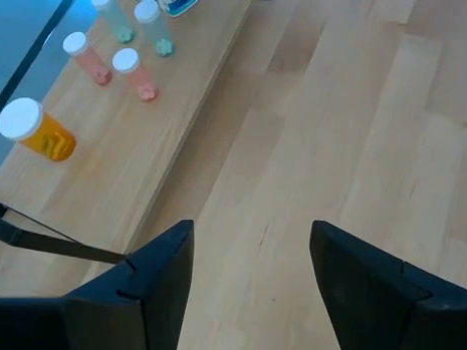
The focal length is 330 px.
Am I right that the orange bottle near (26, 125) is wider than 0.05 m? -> no
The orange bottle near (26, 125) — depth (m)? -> 0.311 m
